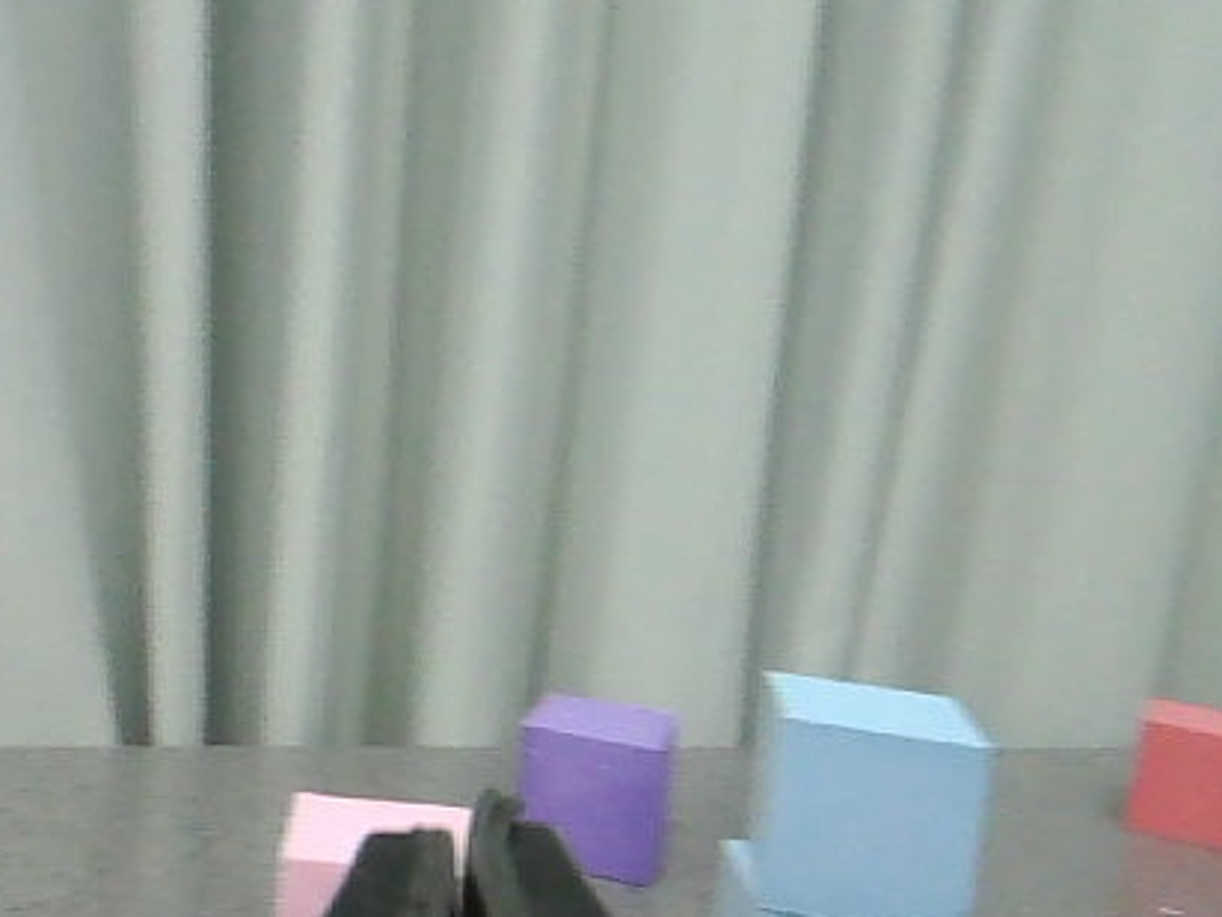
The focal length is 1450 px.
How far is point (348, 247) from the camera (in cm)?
71.4
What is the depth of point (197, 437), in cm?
70.5
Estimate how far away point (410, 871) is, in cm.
11.0
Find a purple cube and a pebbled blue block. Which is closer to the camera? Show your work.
Purple cube: pixel (594, 755), depth ≈ 60.7 cm
Pebbled blue block: pixel (873, 776), depth ≈ 43.1 cm
Depths: 43.1 < 60.7
Closer: pebbled blue block
